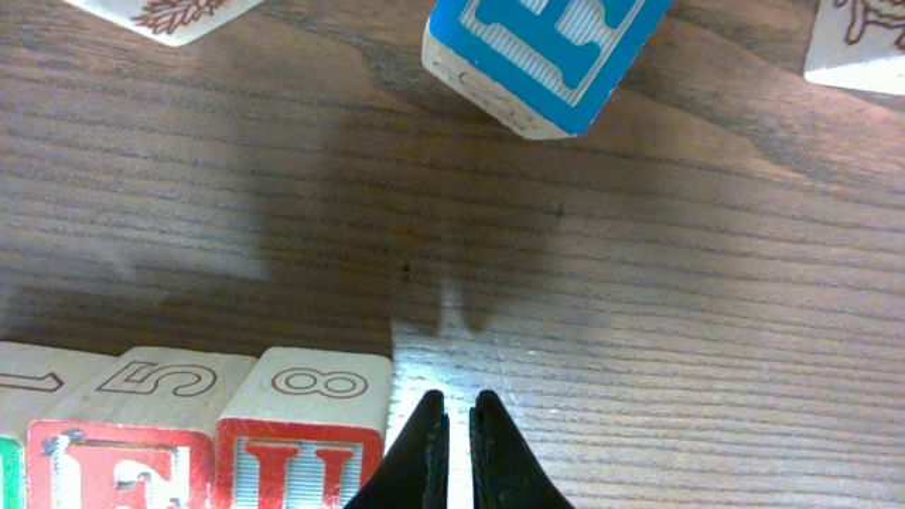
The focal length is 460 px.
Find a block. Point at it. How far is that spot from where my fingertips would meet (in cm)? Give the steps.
Where the fingertips would meet: at (451, 417), depth ~ 9.5 cm
Block: at (303, 422), depth ~ 8.2 cm
Ahead = object depth - fingertip depth = 8.2 - 9.5 = -1.3 cm
Right of the fingertips ~ -2.6 cm
Down from the fingertips ~ -0.4 cm
Straight-line distance = sqrt(ahead**2 + right**2 + down**2) = sqrt((-1.3)**2 + (-2.6)**2 + (-0.4)**2) = 2.9 cm
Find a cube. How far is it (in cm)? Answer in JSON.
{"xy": [532, 55], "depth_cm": 7.1}
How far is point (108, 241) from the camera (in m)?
0.100
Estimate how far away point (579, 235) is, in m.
0.110
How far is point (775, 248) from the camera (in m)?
0.115
